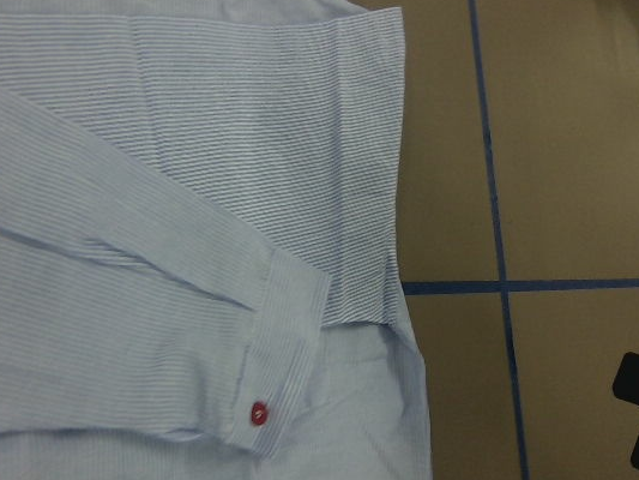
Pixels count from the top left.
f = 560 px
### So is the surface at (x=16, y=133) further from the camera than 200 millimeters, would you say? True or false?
true

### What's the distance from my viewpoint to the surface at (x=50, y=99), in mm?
Looks like 270 millimeters.

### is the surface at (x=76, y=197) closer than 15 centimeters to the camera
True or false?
false

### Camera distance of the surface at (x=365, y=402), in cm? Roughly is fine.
Roughly 36 centimeters.

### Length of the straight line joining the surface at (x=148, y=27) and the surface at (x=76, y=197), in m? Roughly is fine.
Straight line: 0.11 meters.

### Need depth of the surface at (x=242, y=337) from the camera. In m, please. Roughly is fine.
I'd estimate 0.31 meters.

